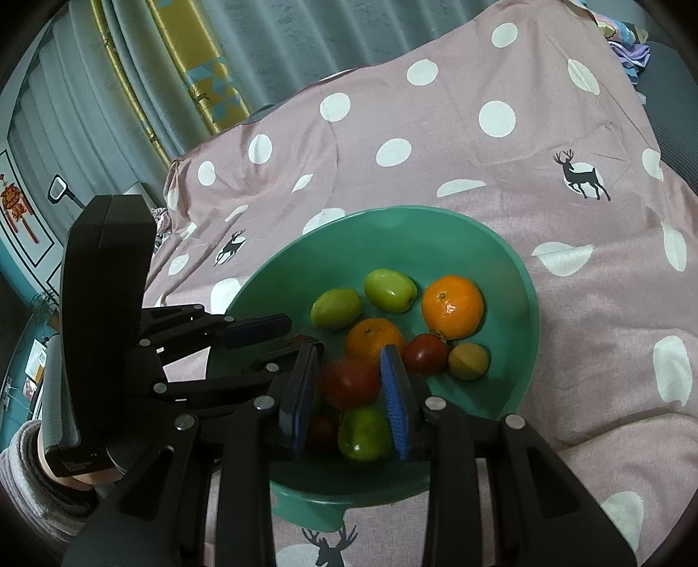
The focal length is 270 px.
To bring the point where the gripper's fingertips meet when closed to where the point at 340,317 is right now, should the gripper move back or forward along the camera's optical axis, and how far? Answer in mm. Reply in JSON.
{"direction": "forward", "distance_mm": 94}

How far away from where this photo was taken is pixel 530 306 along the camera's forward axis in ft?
0.33

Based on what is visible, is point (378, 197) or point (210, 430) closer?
point (210, 430)

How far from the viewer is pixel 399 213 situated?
20.5cm

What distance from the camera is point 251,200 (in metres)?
0.61

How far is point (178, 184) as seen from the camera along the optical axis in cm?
61.5

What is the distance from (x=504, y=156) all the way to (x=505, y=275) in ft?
1.04

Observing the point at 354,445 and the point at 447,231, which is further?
the point at 447,231

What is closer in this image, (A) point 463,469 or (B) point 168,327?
(A) point 463,469

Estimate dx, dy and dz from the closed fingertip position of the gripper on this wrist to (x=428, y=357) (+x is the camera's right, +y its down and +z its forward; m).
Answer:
(0.049, 0.010, 0.035)

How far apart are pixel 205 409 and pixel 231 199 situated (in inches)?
25.69

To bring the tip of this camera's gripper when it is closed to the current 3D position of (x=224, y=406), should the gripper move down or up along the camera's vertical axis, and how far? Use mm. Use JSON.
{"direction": "down", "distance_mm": 18}

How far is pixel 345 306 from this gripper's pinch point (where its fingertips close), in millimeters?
96

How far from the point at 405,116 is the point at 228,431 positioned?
0.53m

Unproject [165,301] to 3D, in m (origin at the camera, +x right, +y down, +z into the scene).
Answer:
(-0.314, 0.027, 0.375)

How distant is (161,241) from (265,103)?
24.93 inches

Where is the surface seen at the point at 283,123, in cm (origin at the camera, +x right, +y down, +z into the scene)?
(-15.3, -36.7, 51.4)

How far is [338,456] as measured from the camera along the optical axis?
148 mm

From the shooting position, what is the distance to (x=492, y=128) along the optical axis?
1.125 feet

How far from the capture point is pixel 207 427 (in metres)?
0.07

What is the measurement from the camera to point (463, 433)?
0.06 metres

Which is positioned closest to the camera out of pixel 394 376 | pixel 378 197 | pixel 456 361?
pixel 394 376

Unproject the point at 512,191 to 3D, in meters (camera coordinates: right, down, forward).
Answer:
(0.202, -0.117, 0.275)

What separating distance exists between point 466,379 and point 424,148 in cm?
39.8

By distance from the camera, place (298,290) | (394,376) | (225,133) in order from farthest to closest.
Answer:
(225,133)
(298,290)
(394,376)

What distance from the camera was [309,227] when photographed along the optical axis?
396 mm

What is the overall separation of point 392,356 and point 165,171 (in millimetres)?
1491
